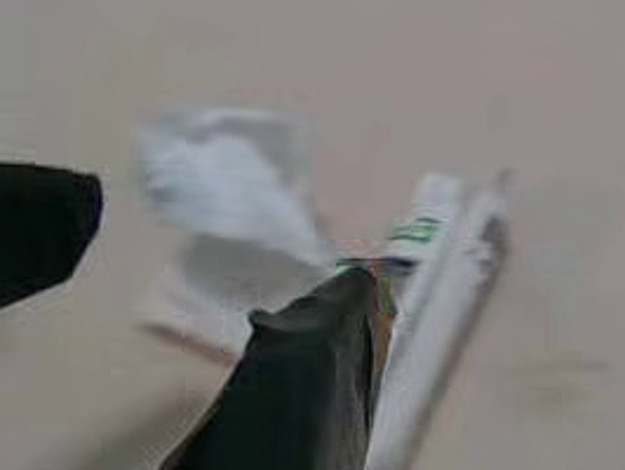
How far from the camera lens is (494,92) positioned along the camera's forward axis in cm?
27.3

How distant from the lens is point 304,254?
21.3cm

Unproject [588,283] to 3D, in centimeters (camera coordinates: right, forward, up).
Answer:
(6.5, 21.7, -1.2)

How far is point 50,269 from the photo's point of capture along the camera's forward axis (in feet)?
0.466

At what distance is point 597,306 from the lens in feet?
0.696

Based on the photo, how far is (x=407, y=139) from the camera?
0.264m

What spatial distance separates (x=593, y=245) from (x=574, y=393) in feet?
0.142

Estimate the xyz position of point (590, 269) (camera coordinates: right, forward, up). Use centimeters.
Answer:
(6.6, 22.0, -0.8)

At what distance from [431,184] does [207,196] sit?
0.201ft

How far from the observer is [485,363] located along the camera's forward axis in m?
0.208

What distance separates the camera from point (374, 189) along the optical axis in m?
0.251

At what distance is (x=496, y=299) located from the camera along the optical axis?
0.219m

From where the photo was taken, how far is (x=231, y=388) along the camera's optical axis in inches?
3.16

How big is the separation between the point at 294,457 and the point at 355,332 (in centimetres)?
2.4

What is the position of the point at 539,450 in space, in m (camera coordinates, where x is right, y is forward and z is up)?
(0.046, 0.191, -0.044)
